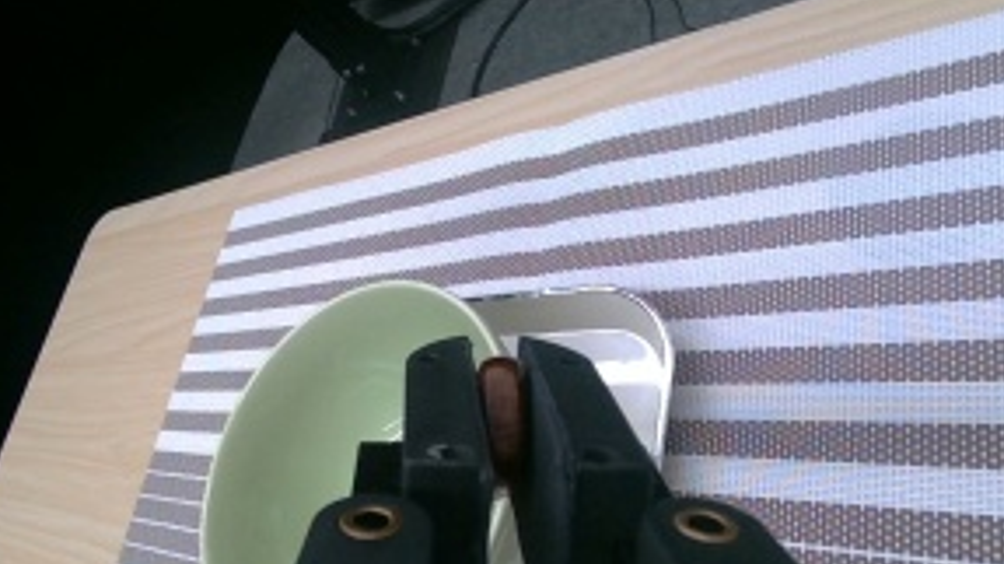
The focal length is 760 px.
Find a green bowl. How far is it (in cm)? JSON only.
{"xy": [327, 390], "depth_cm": 27.2}
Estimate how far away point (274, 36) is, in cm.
160.3
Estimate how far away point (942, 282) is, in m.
0.20
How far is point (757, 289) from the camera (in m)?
0.24
